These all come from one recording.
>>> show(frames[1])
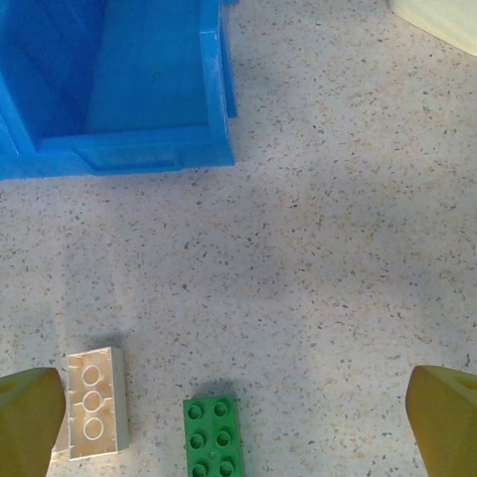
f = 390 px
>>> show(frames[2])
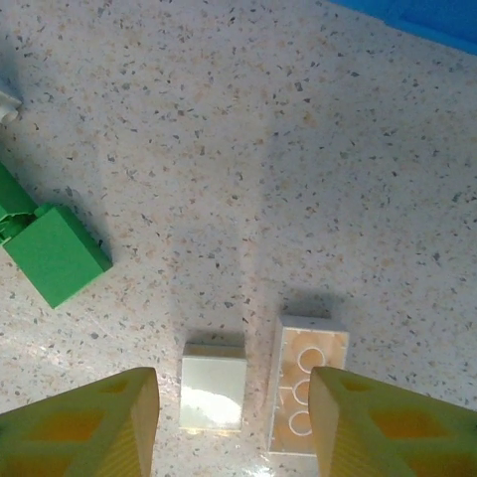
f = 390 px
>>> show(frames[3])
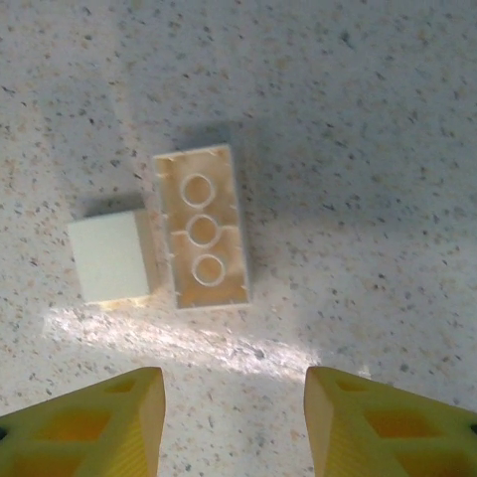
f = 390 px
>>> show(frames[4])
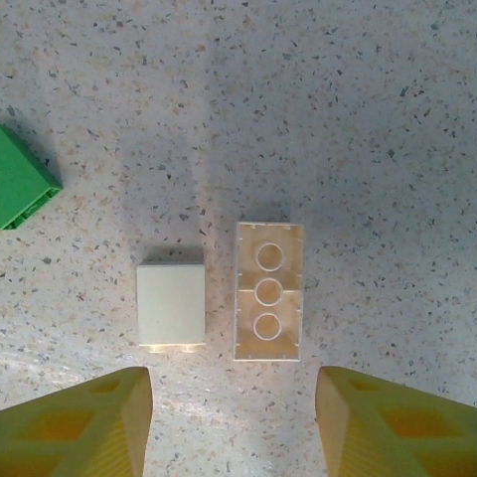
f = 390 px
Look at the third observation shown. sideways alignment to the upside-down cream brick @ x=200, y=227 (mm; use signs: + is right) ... -13
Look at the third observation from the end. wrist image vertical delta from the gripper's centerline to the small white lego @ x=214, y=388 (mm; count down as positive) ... 75
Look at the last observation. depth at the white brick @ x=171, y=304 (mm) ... 181
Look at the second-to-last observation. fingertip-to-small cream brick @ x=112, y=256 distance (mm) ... 94
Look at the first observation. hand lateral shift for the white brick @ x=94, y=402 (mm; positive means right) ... -87
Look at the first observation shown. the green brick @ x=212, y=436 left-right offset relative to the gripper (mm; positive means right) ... -11
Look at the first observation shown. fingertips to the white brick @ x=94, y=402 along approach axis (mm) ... 107
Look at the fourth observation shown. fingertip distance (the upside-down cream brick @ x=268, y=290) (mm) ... 87
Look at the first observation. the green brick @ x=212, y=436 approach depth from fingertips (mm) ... 87
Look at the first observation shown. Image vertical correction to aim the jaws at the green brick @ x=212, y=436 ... down
